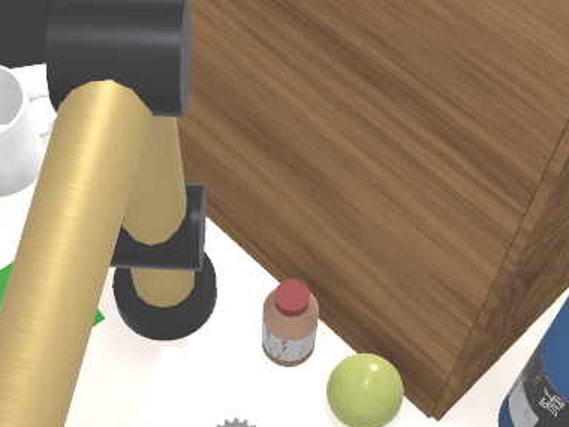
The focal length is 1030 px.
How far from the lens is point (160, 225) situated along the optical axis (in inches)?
31.64

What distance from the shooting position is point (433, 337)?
2.684ft

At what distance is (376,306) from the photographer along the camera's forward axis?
2.824 ft

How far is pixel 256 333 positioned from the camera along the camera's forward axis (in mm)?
969

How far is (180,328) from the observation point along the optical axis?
0.940 m

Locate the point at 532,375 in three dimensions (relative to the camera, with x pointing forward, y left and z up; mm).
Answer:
(822, -194, -127)

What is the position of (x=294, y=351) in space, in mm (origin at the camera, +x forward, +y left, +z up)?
(921, -8, -123)

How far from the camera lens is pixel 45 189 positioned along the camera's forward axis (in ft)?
1.977

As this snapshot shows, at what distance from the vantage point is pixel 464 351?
800mm

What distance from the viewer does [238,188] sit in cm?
91.9

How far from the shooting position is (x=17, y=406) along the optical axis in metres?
0.577

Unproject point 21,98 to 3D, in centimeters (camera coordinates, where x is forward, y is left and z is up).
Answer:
(101.2, 26.2, 11.5)
